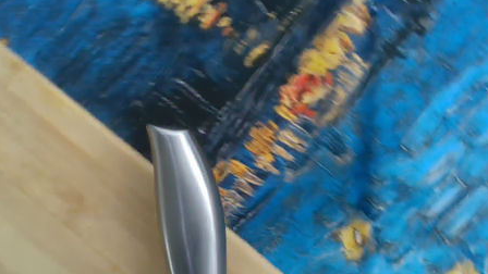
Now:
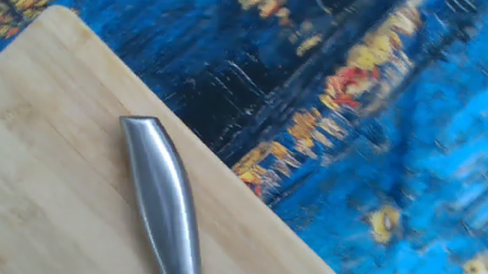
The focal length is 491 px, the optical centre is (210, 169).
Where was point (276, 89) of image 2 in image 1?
[228, 104]
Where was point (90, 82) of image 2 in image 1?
[27, 115]
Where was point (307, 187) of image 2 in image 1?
[272, 205]
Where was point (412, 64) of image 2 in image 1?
[366, 66]
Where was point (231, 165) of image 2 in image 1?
hidden
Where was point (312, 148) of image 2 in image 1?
[272, 163]
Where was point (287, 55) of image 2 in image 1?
[235, 67]
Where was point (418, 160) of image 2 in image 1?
[385, 167]
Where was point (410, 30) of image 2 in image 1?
[360, 29]
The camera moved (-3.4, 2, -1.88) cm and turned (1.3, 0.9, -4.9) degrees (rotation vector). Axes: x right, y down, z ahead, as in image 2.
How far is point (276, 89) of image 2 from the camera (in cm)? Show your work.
Match in image 1: (228, 104)
Lens distortion: small
Corrected for the turn = (228, 104) rotated by (-1.3, -0.9, 4.9) degrees = (225, 117)
Disparity in x = 225 - 276 = -51 px
Pixels from centre = 225 - 210 = 15 px
Depth = (focal length * move right - pixels from centre * move ahead) / disparity = (491 * (-3.4) - 15 * (-1.88)) / (-51) = (-1669.4 - (-28.2)) / (-51) = -1641.2 / (-51) = 32.2 cm
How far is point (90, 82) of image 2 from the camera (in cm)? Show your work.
Match in image 1: (27, 115)
Lens distortion: small
Corrected for the turn = (27, 115) rotated by (-1.3, -0.9, 4.9) degrees = (23, 110)
Disparity in x = 23 - 90 = -67 px
Pixels from centre = 23 - 210 = -187 px
Depth = (focal length * move right - pixels from centre * move ahead) / disparity = (491 * (-3.4) - (-187) * (-1.88)) / (-67) = (-1669.4 - 351.56) / (-67) = -2020.96 / (-67) = 30.2 cm
